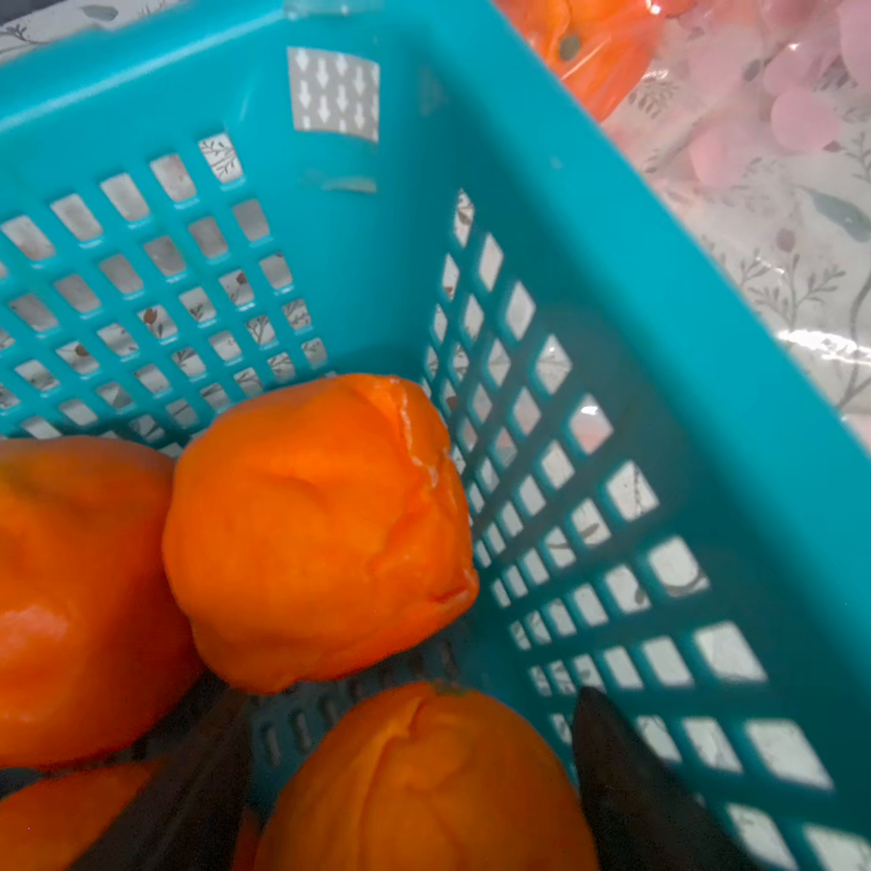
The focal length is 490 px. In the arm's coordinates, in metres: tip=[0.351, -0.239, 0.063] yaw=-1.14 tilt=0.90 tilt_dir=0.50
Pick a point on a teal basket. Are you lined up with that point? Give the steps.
Teal basket: at (693, 378)
Spot straight below the gripper: (425, 699)
Gap right in the image ≈ 0.038 m
Gap up in the image ≈ 0.034 m
Image right, in the arm's axes = (cos(yaw), sin(yaw)) = (cos(-1.14), sin(-1.14)) = (0.418, -0.909)
Image up, in the arm's axes = (-sin(yaw), cos(yaw)) = (0.909, 0.418)
Move = gap right × image right + gap up × image up = 0.038 × (0.418, -0.909) + 0.034 × (0.909, 0.418) = (0.047, -0.020) m
New position = tip + move = (0.351, -0.239) + (0.047, -0.020) = (0.398, -0.259) m
Length of the move = √(0.047² + (-0.020)²) = 0.051 m
Lined up (within 0.02 m)? 0.051 ≥ 0.02, so no
